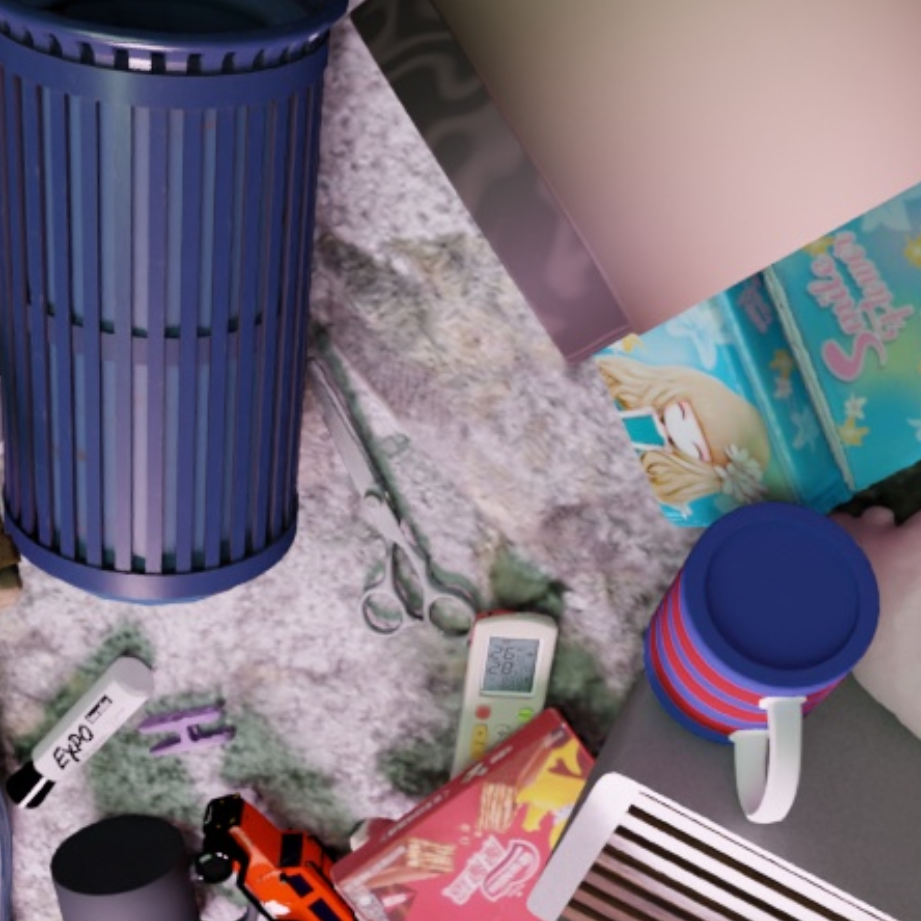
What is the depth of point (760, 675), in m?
0.695
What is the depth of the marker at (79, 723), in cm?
99.5
